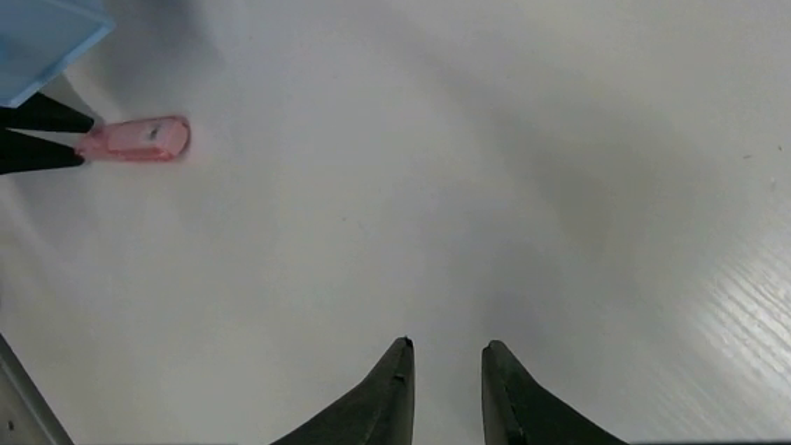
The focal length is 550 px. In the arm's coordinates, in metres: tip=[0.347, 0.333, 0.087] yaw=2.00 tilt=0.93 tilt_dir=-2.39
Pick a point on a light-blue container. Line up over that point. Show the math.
Light-blue container: at (53, 17)
Spot straight below the gripper: (538, 323)
Gap right in the image ≈ -0.159 m
Gap up in the image ≈ 0.119 m
Image right, in the arm's axes = (cos(yaw), sin(yaw)) = (cos(2.00), sin(2.00)) = (-0.416, 0.909)
Image up, in the arm's axes = (-sin(yaw), cos(yaw)) = (-0.909, -0.416)
Move = gap right × image right + gap up × image up = -0.159 × (-0.416, 0.909) + 0.119 × (-0.909, -0.416) = (-0.042, -0.194) m
Target = tip + move = (0.347, 0.333) + (-0.042, -0.194) = (0.305, 0.139) m
Length of the move = √((-0.042)² + (-0.194)²) = 0.198 m
Lined up already (within 0.02 m)? 0.198 ≥ 0.02, so no
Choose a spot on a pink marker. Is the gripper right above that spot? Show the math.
Pink marker: at (160, 139)
Spot straight below the gripper: (538, 323)
Gap right in the image ≈ -0.210 m
Gap up in the image ≈ 0.098 m
Image right, in the arm's axes = (cos(yaw), sin(yaw)) = (cos(2.00), sin(2.00)) = (-0.416, 0.909)
Image up, in the arm's axes = (-sin(yaw), cos(yaw)) = (-0.909, -0.416)
Move = gap right × image right + gap up × image up = -0.210 × (-0.416, 0.909) + 0.098 × (-0.909, -0.416) = (-0.002, -0.232) m
Target = tip + move = (0.347, 0.333) + (-0.002, -0.232) = (0.345, 0.101) m
Length of the move = √((-0.002)² + (-0.232)²) = 0.232 m
Lined up (within 0.02 m)? 0.232 ≥ 0.02, so no
